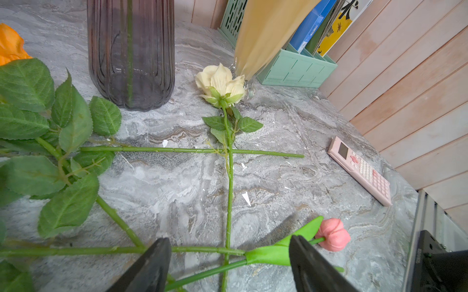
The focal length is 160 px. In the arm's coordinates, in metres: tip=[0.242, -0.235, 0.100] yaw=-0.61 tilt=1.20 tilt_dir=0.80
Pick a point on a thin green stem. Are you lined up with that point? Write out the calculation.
Thin green stem: pixel (221, 269)
Going straight down, the gripper lands at: (194, 263)
Offset right in the picture ≈ 0.025 m
Offset up in the picture ≈ -0.004 m
Picture right, in the arm's axes = (cos(yaw), sin(yaw)) = (cos(-0.61), sin(-0.61)) = (0.820, -0.573)
Picture up, in the arm's axes = (-sin(yaw), cos(yaw)) = (0.573, 0.820)
Move = offset right * picture right + offset up * picture up = 0.025 * (0.820, -0.573) + (-0.004) * (0.573, 0.820) = (0.018, -0.018) m
Target = tip + move = (0.242, -0.235) + (0.018, -0.018) = (0.260, -0.253) m
Distance to move = sqrt(0.018^2 + (-0.018)^2) = 0.025 m
Lined up (within 0.02 m)? 0.025 >= 0.02, so no
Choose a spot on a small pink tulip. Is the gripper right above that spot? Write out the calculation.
Small pink tulip: pixel (332, 230)
Going straight down, the gripper lands at: (194, 263)
Offset right in the picture ≈ 0.171 m
Offset up in the picture ≈ 0.039 m
Picture right, in the arm's axes = (cos(yaw), sin(yaw)) = (cos(-0.61), sin(-0.61)) = (0.820, -0.573)
Picture up, in the arm's axes = (-sin(yaw), cos(yaw)) = (0.573, 0.820)
Move = offset right * picture right + offset up * picture up = 0.171 * (0.820, -0.573) + 0.039 * (0.573, 0.820) = (0.163, -0.066) m
Target = tip + move = (0.242, -0.235) + (0.163, -0.066) = (0.405, -0.301) m
Distance to move = sqrt(0.163^2 + (-0.066)^2) = 0.176 m
Lined up (within 0.02 m)? 0.176 >= 0.02, so no
